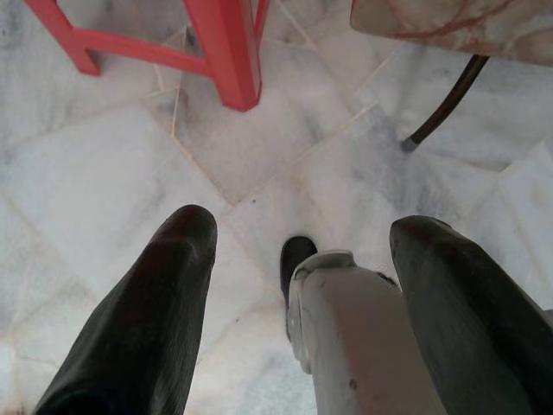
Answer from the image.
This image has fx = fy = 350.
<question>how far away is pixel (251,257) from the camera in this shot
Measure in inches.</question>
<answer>roughly 24.8 inches</answer>
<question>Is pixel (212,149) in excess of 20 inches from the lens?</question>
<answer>yes</answer>
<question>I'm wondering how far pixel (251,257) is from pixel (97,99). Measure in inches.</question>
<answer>roughly 15.7 inches</answer>
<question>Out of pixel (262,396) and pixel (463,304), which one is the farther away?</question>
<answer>pixel (262,396)</answer>
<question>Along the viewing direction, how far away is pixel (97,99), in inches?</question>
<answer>roughly 25.1 inches</answer>
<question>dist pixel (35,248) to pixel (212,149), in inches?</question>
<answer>roughly 14.2 inches</answer>
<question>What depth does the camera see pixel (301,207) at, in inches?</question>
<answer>roughly 25.2 inches</answer>
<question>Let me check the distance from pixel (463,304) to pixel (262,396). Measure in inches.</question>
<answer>roughly 25.1 inches</answer>
